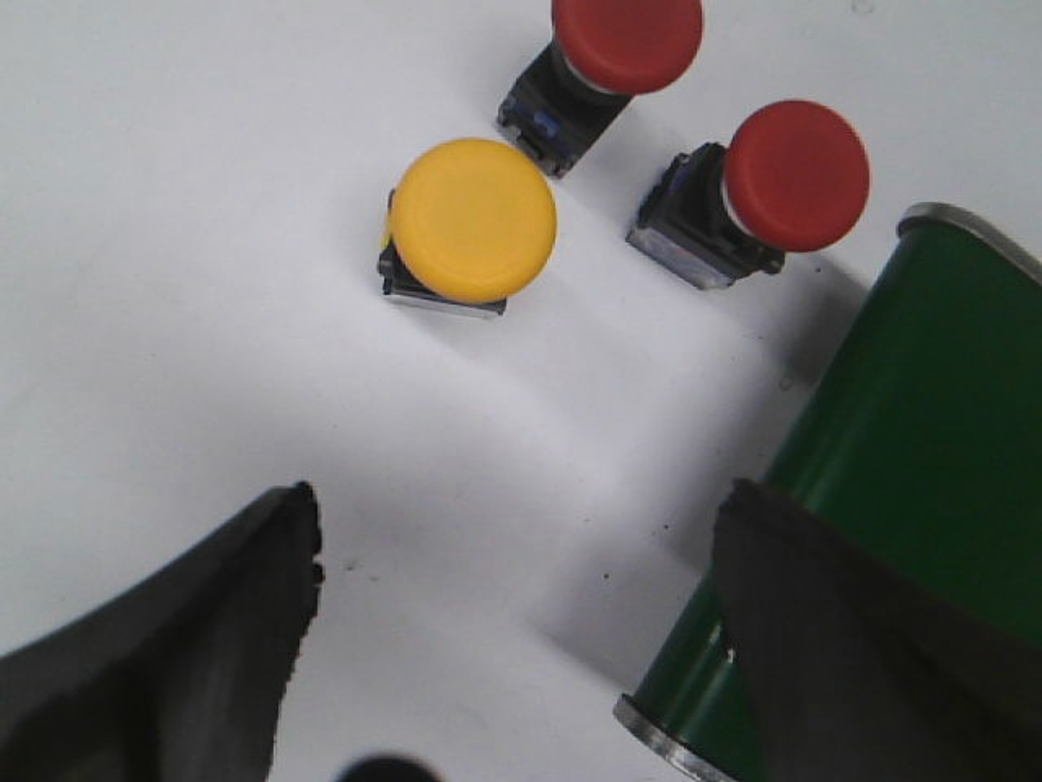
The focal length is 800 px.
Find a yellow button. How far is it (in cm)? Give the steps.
Position in the image: (472, 207)
Opposite edges: (423, 156), (525, 284)
Apparent size = sqrt((525 - 423)^2 + (284 - 156)^2) = 164 px
True size ≈ 3.8 cm
Distance from the camera = focal length * true size / apparent size = 800 * 3.8 / 164 = 18.5 cm
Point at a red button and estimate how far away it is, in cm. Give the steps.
Position in the image: (630, 48)
Opposite edges: (560, 47), (697, 47)
Apparent size = 697 - 560 = 137 px
True size ≈ 3.4 cm
Distance from the camera = focal length * true size / apparent size = 800 * 3.4 / 137 = 19.9 cm
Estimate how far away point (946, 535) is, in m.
0.21
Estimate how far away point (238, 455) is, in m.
0.24
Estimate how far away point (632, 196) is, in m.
0.27
